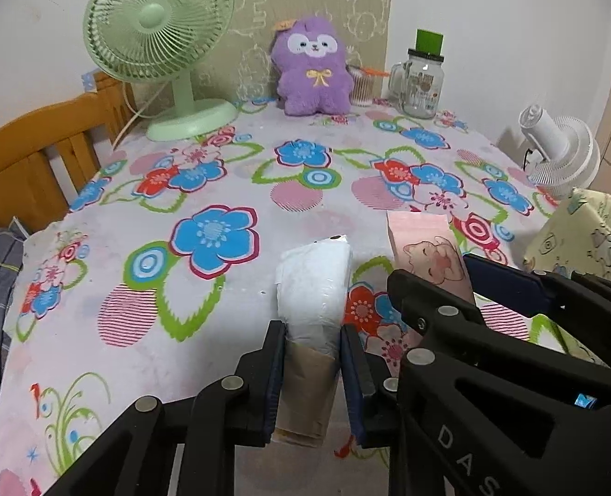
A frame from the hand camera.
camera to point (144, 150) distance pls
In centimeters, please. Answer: ~37.8 cm.
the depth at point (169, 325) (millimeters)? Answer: ~178 mm.
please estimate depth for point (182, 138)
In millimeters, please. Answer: ~400 mm.
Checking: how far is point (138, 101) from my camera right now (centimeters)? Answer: ~47.9 cm.
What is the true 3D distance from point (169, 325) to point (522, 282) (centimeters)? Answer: ~21.1 cm.
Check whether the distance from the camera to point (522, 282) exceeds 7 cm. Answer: Yes.
